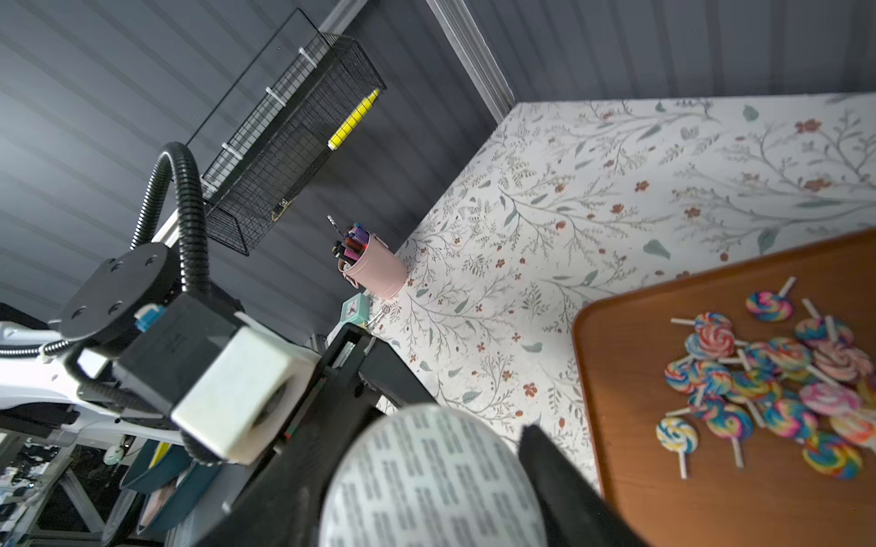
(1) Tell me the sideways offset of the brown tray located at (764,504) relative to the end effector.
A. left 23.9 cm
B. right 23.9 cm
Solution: B. right 23.9 cm
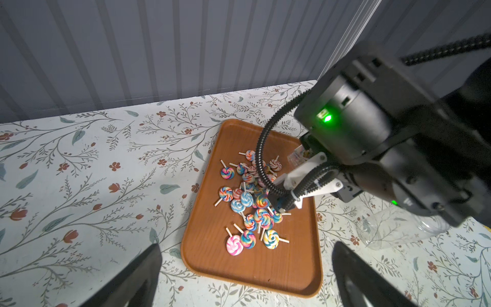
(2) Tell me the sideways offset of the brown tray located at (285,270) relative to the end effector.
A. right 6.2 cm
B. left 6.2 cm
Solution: A. right 6.2 cm
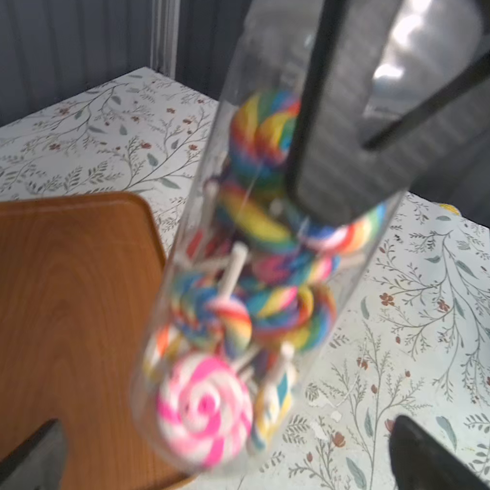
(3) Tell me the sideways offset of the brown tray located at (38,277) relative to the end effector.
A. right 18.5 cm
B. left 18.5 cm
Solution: B. left 18.5 cm
